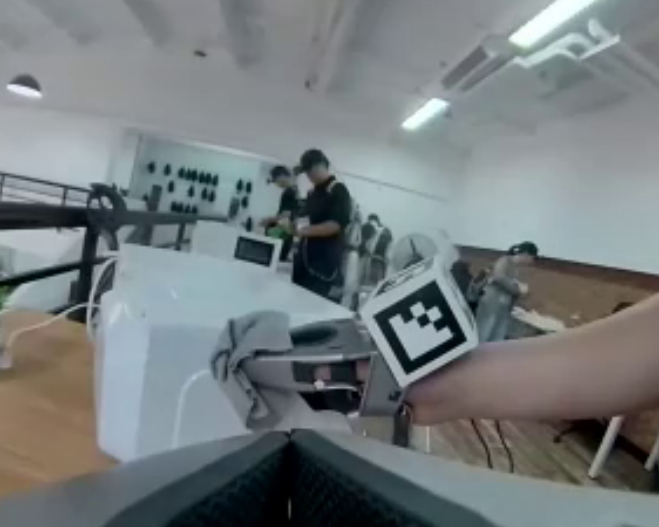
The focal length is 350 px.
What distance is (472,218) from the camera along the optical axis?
5.321 m

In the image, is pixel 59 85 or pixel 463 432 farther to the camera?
pixel 59 85

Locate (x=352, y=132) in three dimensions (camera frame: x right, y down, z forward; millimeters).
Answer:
(383, -2028, 5313)

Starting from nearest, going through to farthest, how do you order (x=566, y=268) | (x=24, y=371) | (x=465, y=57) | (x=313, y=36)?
(x=24, y=371) → (x=465, y=57) → (x=566, y=268) → (x=313, y=36)

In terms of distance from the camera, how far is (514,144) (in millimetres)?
4593

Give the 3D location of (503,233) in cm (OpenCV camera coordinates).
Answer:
(232.2, -39.7, 456.8)

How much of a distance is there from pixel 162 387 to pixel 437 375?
0.235 meters

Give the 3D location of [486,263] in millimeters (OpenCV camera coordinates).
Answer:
(2161, 6, 4752)

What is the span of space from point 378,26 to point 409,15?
0.445 meters

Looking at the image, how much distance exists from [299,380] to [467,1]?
147.06 inches

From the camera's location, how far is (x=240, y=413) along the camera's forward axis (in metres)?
0.306

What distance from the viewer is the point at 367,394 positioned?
25.8 centimetres

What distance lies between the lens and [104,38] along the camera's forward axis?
14.612 ft

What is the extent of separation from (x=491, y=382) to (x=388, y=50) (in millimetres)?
4611

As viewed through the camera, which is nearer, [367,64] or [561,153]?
[561,153]

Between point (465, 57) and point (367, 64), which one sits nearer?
point (465, 57)

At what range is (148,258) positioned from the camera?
56.8cm

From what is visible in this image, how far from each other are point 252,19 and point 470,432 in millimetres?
4919

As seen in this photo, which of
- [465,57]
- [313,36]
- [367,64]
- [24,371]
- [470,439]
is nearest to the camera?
[24,371]

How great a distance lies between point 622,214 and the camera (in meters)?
2.839

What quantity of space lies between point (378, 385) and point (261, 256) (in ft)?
7.136

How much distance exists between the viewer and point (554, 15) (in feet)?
6.117

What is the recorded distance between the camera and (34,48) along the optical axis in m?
4.181
